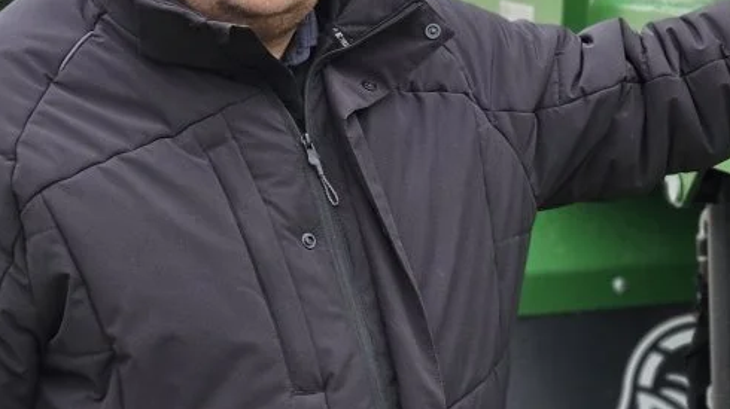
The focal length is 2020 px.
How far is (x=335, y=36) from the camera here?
82.8 inches

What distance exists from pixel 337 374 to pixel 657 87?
59 centimetres

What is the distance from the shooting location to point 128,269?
1.95 meters

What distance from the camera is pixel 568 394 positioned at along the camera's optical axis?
12.2 ft

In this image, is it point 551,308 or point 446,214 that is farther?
point 551,308

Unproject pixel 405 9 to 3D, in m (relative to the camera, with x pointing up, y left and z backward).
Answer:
(0.21, -0.04, -2.15)

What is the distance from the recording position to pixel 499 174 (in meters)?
2.23

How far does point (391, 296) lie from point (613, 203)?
1.80m

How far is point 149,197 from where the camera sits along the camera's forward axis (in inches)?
77.4

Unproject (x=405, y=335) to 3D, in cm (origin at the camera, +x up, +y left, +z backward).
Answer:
(-13, -4, -202)

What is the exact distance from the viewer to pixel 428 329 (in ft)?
6.74

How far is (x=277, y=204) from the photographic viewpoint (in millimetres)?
1998

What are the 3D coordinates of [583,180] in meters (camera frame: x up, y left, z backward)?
(0.03, -0.26, -2.37)

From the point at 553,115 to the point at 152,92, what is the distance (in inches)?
20.4

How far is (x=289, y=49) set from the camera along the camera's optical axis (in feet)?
7.08

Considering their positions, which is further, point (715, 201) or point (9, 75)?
point (715, 201)

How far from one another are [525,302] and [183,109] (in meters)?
1.73

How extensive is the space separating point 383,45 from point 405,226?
0.20 m

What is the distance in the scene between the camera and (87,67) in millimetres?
2015

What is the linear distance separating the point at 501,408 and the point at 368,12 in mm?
454

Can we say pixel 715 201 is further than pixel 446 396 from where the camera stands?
Yes
